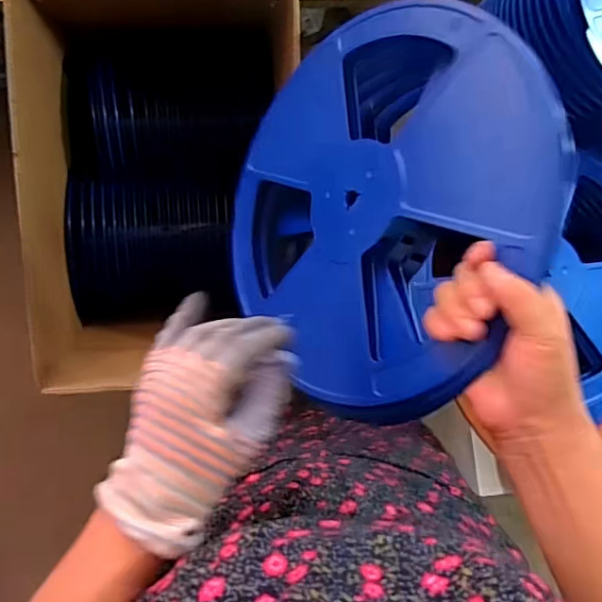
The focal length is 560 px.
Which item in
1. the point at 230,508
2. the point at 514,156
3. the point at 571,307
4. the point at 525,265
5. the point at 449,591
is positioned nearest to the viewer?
the point at 449,591

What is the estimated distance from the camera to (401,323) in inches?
16.97

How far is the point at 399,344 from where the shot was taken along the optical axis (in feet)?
1.407

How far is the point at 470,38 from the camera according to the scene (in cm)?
39.3

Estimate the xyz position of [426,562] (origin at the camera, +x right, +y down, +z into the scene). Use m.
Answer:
(0.060, 0.127, 0.292)

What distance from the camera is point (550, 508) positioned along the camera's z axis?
365mm

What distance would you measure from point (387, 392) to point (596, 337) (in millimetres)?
395

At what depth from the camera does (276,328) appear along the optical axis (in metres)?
0.373

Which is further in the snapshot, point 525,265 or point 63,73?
point 63,73

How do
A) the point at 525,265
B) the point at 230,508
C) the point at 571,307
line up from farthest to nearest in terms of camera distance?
the point at 571,307 → the point at 230,508 → the point at 525,265

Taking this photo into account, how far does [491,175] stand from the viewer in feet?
1.340

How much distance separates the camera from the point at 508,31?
37.6cm

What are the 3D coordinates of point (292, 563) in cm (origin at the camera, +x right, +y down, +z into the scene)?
(-0.5, 12.6, 28.4)

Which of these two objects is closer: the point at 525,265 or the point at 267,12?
the point at 525,265

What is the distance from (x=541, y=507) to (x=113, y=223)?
0.765m

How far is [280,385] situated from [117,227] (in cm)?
67.1

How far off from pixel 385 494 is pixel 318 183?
26.6 centimetres

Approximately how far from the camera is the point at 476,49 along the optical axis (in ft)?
1.283

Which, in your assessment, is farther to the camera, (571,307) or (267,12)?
(267,12)

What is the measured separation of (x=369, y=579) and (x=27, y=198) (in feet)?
2.177

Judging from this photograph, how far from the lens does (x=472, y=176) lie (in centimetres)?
41.5

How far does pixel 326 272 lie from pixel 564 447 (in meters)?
0.219

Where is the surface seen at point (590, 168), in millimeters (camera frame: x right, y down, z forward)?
(348, -162, 685)
